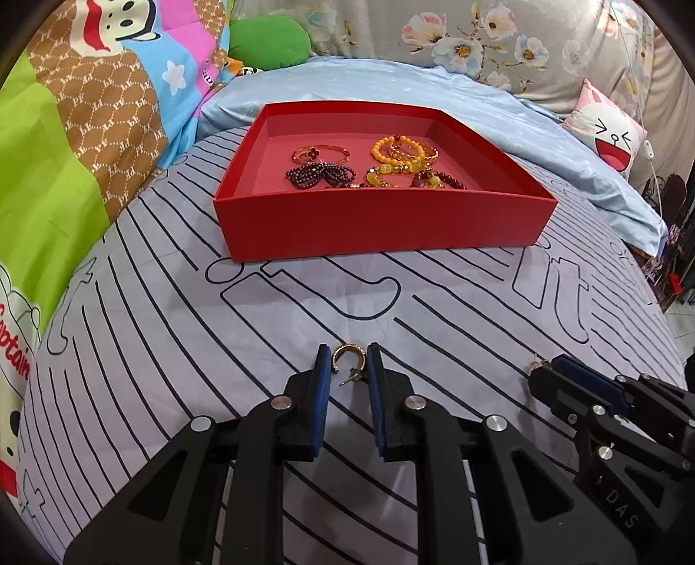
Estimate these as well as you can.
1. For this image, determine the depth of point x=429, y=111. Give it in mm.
Approximately 305 millimeters.
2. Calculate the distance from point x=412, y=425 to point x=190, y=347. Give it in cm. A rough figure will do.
It comes to 12 centimeters.
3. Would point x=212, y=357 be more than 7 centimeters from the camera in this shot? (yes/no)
Yes.
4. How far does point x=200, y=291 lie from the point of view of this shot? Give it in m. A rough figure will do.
Around 0.15 meters.
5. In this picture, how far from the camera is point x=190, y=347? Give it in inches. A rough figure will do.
Approximately 5 inches.
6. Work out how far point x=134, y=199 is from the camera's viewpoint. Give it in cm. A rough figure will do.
Roughly 22 centimeters.
